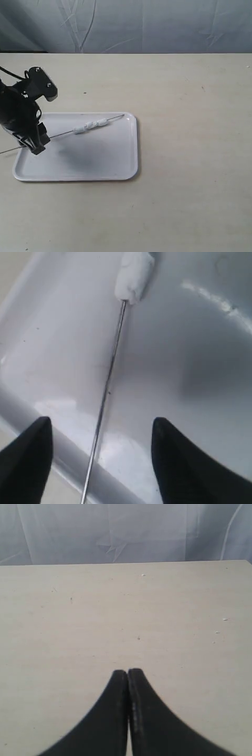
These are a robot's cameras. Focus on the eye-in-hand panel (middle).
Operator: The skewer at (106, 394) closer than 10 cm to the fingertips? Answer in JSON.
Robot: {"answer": true}
